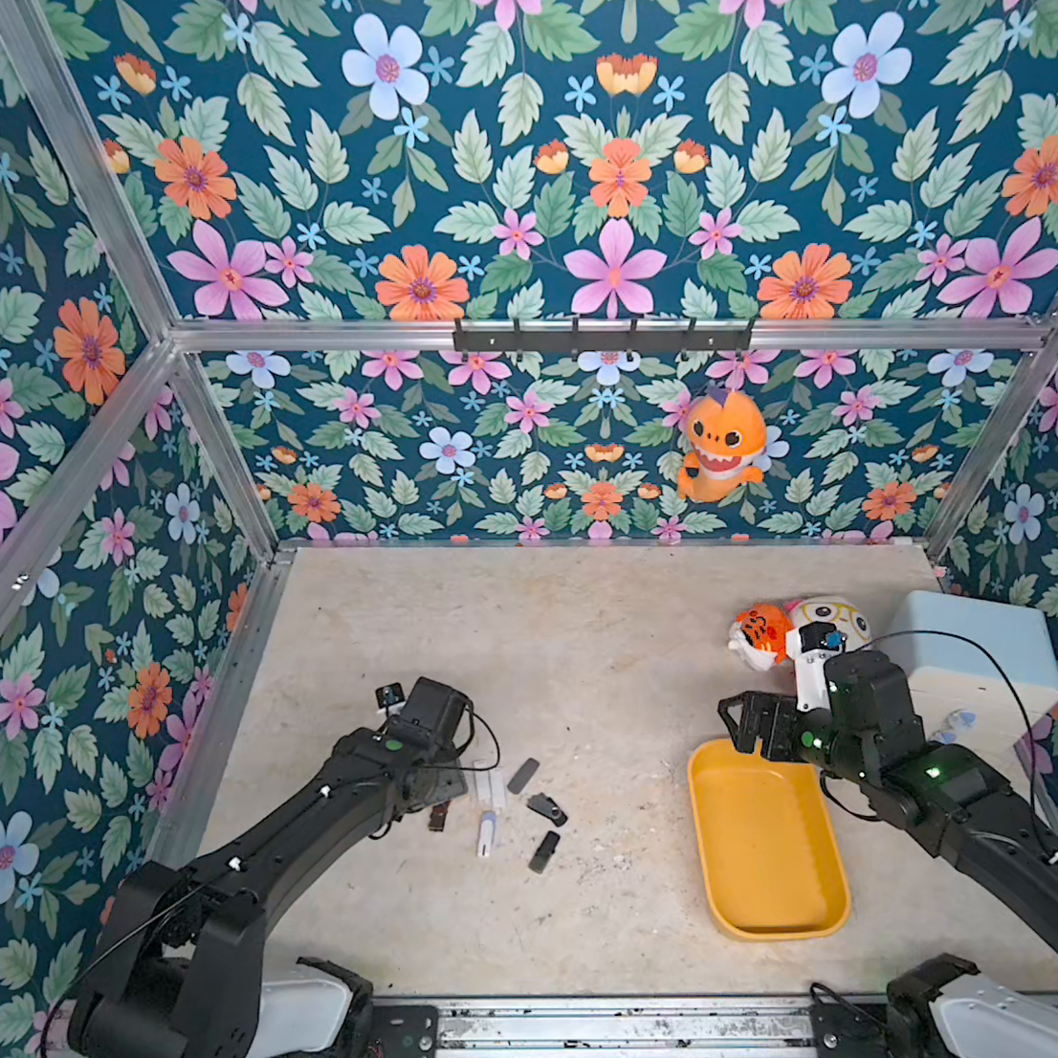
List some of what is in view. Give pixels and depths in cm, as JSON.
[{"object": "orange dinosaur plush toy", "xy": [726, 437], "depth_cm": 98.1}]
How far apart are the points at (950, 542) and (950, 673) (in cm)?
44.2
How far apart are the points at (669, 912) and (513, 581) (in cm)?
57.5
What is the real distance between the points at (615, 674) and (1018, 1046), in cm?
63.1
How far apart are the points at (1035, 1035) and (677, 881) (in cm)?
39.5
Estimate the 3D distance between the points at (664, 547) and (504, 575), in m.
0.29
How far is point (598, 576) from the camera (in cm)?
119.0
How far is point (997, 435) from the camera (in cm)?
106.2
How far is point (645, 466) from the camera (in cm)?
114.8
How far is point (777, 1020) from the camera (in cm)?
77.0
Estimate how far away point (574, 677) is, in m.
1.05
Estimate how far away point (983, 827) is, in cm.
52.2
